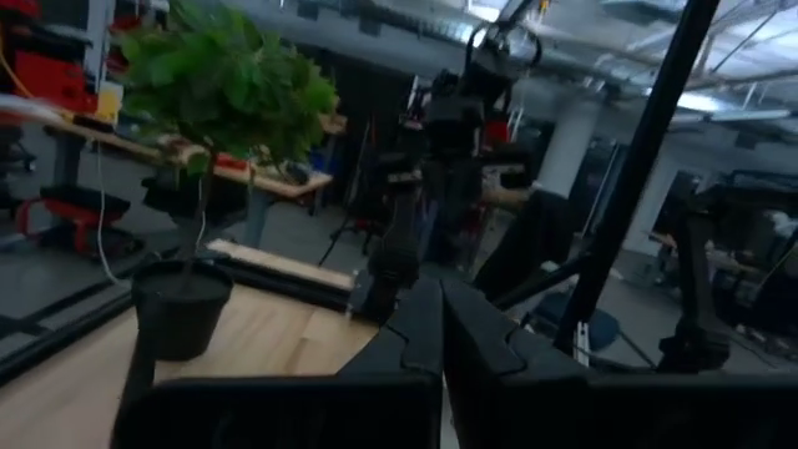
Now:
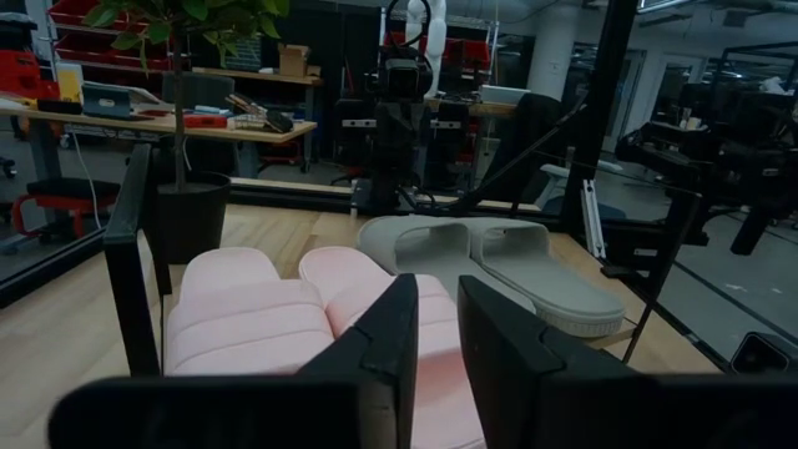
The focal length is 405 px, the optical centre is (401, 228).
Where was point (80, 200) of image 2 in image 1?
[88, 210]
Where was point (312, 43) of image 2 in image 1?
[342, 94]
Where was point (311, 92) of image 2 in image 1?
[333, 141]
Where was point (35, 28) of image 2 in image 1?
[91, 46]
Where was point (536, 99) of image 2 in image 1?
[546, 198]
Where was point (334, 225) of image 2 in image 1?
[327, 327]
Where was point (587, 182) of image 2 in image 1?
[582, 325]
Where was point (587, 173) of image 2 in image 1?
[584, 315]
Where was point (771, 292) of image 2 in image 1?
hidden
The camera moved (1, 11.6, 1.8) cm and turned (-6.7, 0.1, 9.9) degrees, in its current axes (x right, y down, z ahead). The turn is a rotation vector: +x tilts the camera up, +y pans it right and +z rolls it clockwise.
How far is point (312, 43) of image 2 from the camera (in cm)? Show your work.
Match in image 1: (342, 94)
Lens distortion: small
Corrected for the turn = (342, 94) rotated by (6.7, -0.1, -9.9) degrees = (311, 52)
Disparity in y = 52 − 43 = 9 px, too small to triangulate
Depth ≈ 548.8 cm
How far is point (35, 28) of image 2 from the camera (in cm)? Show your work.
Match in image 1: (91, 46)
Lens distortion: small
Corrected for the turn = (91, 46) rotated by (6.7, -0.1, -9.9) degrees = (41, 47)
Disparity in y = 47 − 28 = 19 px
Pixels from centre = 47 − 228 = -181 px
Depth = (focal length × move down − pixels from centre × move ahead) ÷ disparity = (405 × 11.6 − (-181) × 1.8) ÷ 19 = (4698 − (-325.8)) ÷ 19 = 5023.8 ÷ 19 = 264.4 cm
